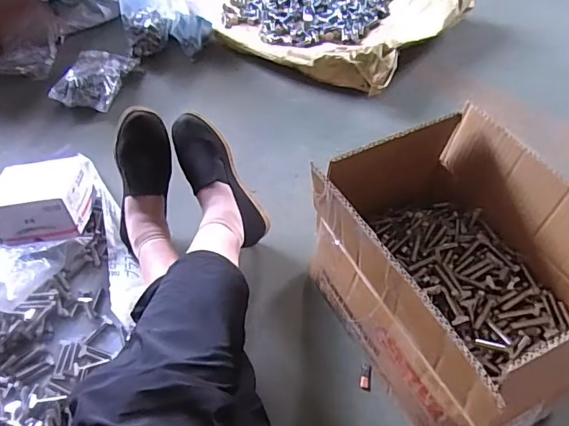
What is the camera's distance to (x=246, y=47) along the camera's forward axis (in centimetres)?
119.9

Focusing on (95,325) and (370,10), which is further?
(370,10)

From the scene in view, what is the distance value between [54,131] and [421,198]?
2.757 feet

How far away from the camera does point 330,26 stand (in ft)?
4.102

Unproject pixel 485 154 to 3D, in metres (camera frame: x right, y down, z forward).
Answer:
(0.274, -0.079, 0.672)

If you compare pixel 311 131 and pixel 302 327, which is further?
pixel 311 131

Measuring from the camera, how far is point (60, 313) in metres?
0.766

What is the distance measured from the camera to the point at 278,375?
27.67 inches

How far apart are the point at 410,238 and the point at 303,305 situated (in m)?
0.204

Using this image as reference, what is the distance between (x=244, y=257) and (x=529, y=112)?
2.397 ft

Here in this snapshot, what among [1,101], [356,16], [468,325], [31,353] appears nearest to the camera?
[468,325]

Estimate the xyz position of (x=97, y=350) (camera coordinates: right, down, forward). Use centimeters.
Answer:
(-29.7, 21.8, 72.6)

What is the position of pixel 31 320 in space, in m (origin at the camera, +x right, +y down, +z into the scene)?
(-0.410, 0.175, 0.736)

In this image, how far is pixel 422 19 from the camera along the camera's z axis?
1.197m

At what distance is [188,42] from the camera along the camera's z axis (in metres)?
1.220

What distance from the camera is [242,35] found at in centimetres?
126.0

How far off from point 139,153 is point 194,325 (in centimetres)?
35.5

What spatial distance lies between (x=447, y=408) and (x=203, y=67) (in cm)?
97.5

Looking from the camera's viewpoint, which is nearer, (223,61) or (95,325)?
(95,325)

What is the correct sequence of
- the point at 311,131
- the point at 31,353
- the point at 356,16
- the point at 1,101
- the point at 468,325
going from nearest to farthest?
the point at 468,325 → the point at 31,353 → the point at 311,131 → the point at 1,101 → the point at 356,16

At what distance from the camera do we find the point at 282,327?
752mm

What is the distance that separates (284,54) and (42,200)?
65.1cm

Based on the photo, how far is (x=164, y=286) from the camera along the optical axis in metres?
0.588
